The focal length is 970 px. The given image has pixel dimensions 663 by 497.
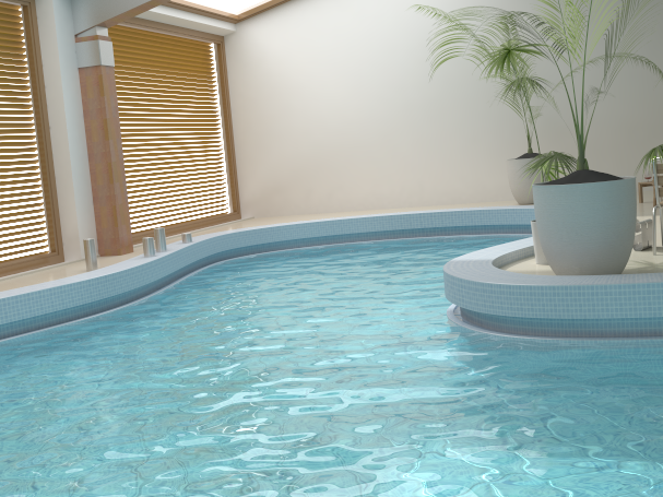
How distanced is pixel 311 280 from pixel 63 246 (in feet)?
10.6

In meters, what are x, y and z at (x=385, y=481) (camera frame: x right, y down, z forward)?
(0.20, 0.87, 3.63)

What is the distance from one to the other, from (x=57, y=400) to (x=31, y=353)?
1634 mm

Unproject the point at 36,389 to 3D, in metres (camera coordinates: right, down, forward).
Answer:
(-1.74, 0.83, 5.70)

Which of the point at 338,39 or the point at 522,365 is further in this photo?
the point at 338,39

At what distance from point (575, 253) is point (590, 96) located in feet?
28.4

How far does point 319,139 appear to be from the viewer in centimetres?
1554

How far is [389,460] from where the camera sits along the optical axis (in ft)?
12.7

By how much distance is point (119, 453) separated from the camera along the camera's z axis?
4262 millimetres

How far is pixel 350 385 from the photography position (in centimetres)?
516

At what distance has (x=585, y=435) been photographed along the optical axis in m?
3.98

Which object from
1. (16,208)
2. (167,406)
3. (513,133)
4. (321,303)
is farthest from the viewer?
(513,133)

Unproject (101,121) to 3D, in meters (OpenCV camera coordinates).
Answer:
(-2.65, -1.46, 11.09)

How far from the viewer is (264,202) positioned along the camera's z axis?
52.3 feet

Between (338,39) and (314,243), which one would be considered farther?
(338,39)

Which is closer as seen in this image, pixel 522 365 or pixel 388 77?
pixel 522 365

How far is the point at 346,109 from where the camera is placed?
50.4ft

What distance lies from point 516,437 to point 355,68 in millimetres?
11783

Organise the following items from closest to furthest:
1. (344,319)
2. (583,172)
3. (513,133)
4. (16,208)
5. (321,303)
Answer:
(583,172)
(344,319)
(321,303)
(16,208)
(513,133)

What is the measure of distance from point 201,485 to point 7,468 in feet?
3.31

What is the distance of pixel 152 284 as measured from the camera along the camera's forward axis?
9710mm

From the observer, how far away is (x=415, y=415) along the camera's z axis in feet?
14.7

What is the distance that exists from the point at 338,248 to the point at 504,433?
8377 millimetres
